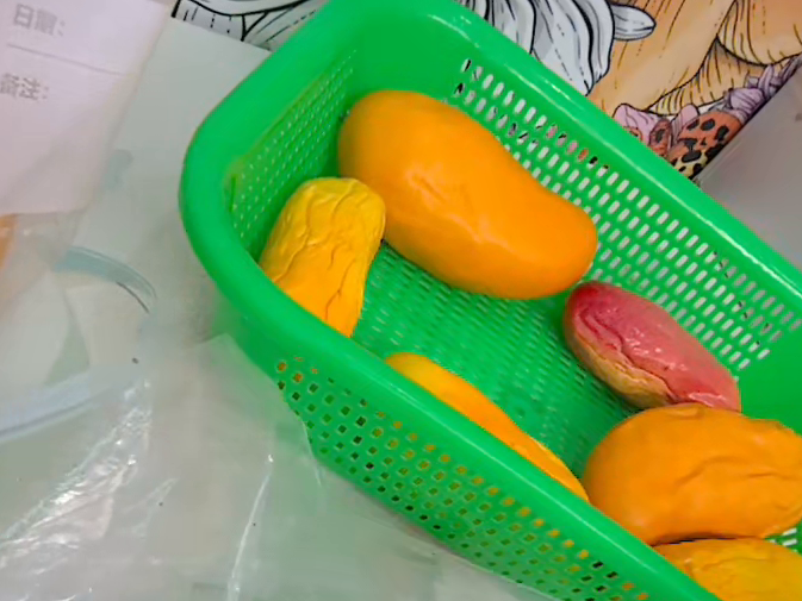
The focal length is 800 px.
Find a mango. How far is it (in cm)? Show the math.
Pixel: (474, 219)
Endpoints: (350, 111), (562, 292)
Apparent span = sqrt((562 - 350)^2 + (292 - 111)^2) = 279 px
Physical span: about 14.5 cm
Distance = focal length * physical span / apparent span = 800 * 14.5 / 279 = 41.6 cm
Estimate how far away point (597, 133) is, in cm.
44.8
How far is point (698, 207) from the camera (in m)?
0.459
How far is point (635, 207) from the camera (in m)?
0.465
